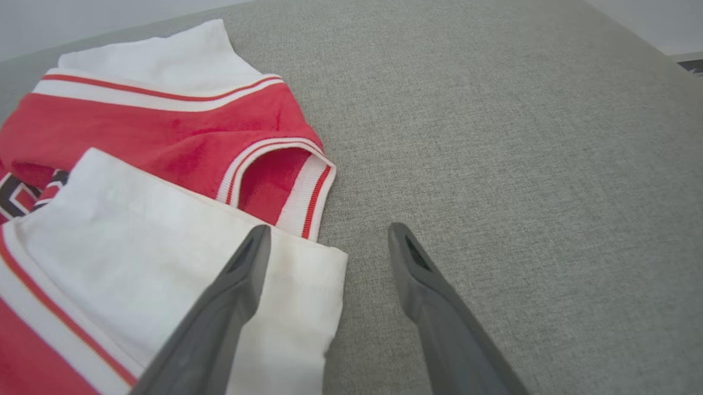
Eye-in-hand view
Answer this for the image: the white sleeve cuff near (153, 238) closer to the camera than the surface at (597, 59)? Yep
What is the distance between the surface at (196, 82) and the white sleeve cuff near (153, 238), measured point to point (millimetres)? Roughly 122 mm
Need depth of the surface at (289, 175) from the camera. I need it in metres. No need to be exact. Roughly 0.15 m
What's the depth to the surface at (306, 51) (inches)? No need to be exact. Roughly 9 in
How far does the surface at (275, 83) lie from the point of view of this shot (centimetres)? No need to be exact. Roughly 19 cm
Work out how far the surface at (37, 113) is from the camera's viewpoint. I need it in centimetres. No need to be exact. Roughly 15 cm
